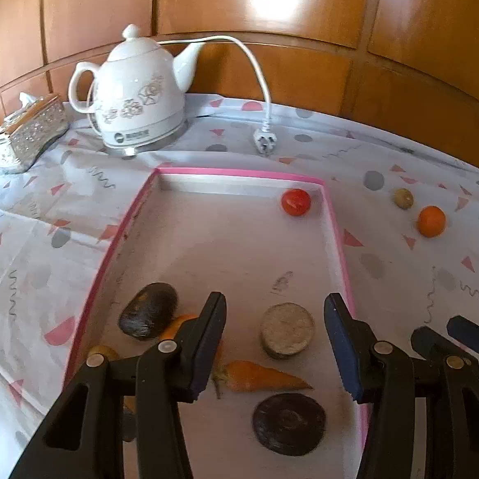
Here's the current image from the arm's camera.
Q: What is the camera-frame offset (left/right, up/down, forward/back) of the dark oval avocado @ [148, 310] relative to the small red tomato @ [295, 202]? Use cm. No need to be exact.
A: left 10 centimetres, down 8 centimetres and back 11 centimetres
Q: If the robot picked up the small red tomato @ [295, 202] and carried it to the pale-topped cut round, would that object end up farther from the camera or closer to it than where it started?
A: closer
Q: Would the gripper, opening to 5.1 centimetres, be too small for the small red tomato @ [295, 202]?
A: nope
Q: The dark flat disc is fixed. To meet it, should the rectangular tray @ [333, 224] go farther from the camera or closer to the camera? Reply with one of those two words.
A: closer
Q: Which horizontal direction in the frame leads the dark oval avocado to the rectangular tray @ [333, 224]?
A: right
